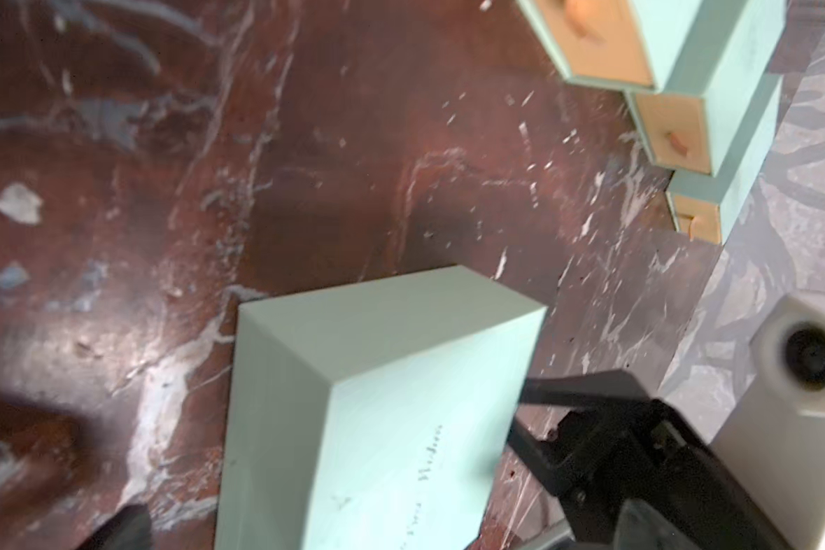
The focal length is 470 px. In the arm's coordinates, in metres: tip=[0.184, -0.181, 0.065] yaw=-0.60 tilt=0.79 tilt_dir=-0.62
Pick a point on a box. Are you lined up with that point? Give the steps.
Box: at (351, 460)
Where the gripper would land if lowered vertically: (342, 487)
Gap right in the picture: about 0.003 m
Gap up in the picture: about 0.004 m
Picture right, in the arm's axes = (cos(yaw), sin(yaw)) = (cos(-0.60), sin(-0.60)) = (0.825, -0.565)
Picture up, in the arm's axes = (-sin(yaw), cos(yaw)) = (0.565, 0.825)
Move = gap right * picture right + gap up * picture up = 0.003 * (0.825, -0.565) + 0.004 * (0.565, 0.825) = (0.005, 0.002) m
Goal = tip + move = (0.184, -0.181) + (0.005, 0.002) = (0.189, -0.179) m
Length of the move = sqrt(0.005^2 + 0.002^2) = 0.005 m
Lined up (within 0.02 m)? 0.005 < 0.02, so yes
